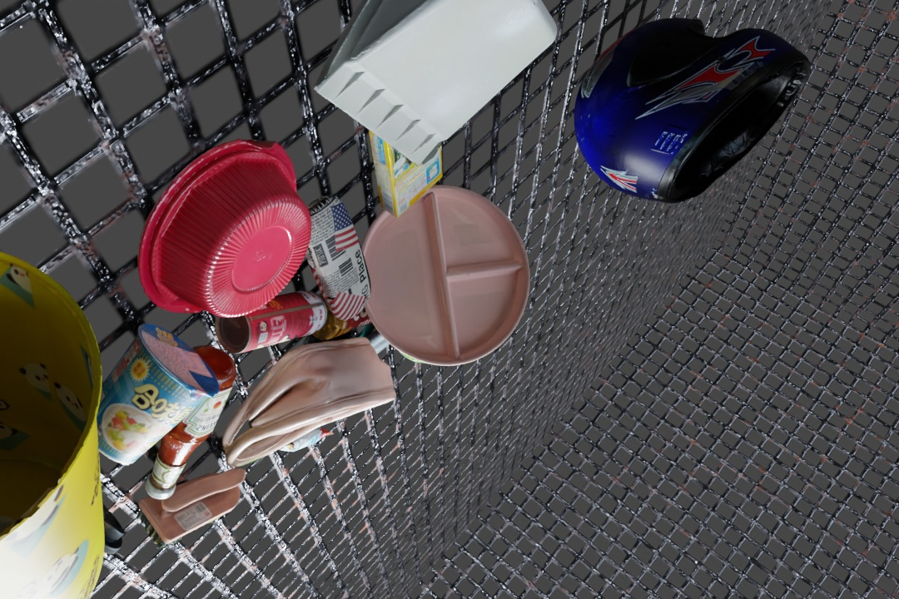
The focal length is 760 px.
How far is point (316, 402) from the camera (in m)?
0.946
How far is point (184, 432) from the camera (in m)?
0.817
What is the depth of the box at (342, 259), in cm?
87.6
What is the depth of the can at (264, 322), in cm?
86.1
